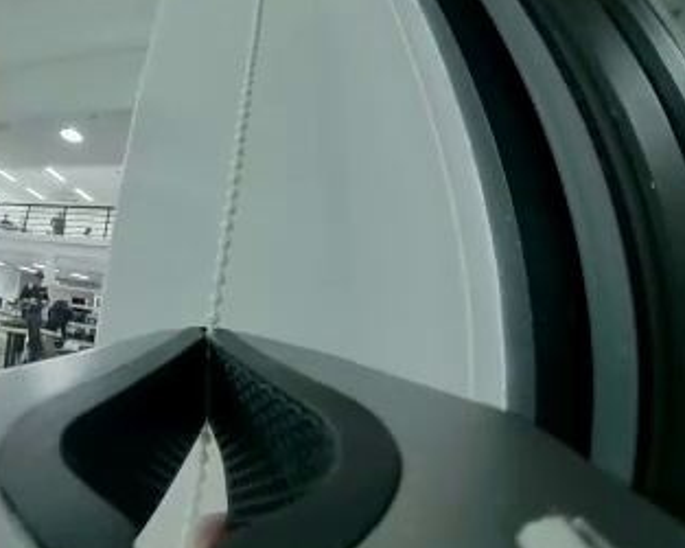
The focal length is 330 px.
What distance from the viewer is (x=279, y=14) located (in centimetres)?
20.7

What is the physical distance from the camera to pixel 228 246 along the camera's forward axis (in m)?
0.178

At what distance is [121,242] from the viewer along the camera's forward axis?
6.56 inches

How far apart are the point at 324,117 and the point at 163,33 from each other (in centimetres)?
15.8

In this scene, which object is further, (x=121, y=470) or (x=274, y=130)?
(x=274, y=130)

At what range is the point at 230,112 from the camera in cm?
18.8

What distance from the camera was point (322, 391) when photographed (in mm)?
86

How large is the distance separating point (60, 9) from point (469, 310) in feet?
5.887

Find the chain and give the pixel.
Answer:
[244, 112]

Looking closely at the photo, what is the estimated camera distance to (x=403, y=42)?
0.704 feet

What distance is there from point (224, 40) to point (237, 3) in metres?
0.047

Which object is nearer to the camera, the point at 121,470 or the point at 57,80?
the point at 121,470

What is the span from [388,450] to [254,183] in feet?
0.515

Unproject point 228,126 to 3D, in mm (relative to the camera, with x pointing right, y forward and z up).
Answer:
(-69, 187, 93)

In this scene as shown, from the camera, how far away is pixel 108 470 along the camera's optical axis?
6.5 centimetres

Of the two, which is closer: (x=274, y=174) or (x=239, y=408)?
(x=239, y=408)

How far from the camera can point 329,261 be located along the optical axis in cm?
18.6

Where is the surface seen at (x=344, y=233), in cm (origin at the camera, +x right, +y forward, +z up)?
(0.2, 19.1, 2.2)
